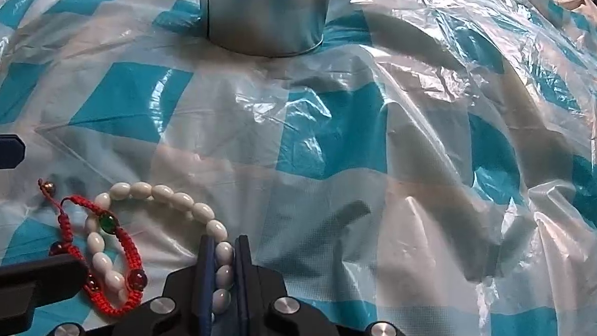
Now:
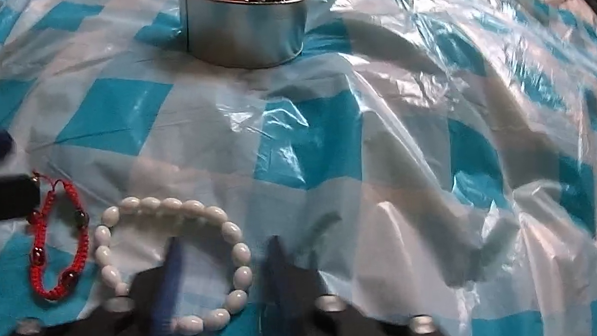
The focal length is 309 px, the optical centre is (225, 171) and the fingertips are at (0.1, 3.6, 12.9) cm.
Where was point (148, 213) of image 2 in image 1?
[161, 202]
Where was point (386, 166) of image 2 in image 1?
[410, 159]
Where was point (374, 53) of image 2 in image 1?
[396, 47]
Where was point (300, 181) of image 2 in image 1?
[322, 173]
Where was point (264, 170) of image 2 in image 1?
[287, 162]
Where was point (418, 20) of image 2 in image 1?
[438, 16]
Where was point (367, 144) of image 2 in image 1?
[391, 136]
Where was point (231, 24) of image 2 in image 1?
[253, 12]
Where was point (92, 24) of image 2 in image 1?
[109, 9]
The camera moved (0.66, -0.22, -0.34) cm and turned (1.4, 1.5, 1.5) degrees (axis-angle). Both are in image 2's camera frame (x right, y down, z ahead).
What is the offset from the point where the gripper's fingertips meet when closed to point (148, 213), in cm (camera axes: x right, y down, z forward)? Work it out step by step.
Same point in image 1: (161, 202)
Lens distortion: too large to triangulate
Estimated depth ≈ 13.5 cm
Right of the camera = (x - centre x) × depth / focal length = (148 - 225) × 13.5 / 309 = -3.4 cm
Down from the camera = (y - centre y) × depth / focal length = (213 - 171) × 13.5 / 309 = 1.8 cm
From the fingertips = (right, down, depth) - fingertips = (-3.4, 1.8, 13.5) - (0.1, 3.6, 12.9) = (-3.5, -1.8, 0.6) cm
Would the fingertips close on that exact spot? maybe
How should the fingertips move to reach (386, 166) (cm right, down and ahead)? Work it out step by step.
Same point in image 1: (410, 159)
Lens distortion: too large to triangulate
Estimated depth ≈ 12.6 cm
Right of the camera ≈ 7.3 cm
Down from the camera ≈ -0.2 cm
From the fingertips = (right, down, depth) - fingertips = (7.3, -0.2, 12.6) - (0.1, 3.6, 12.9) = (7.2, -3.8, -0.3) cm
Would the fingertips close on that exact spot? no
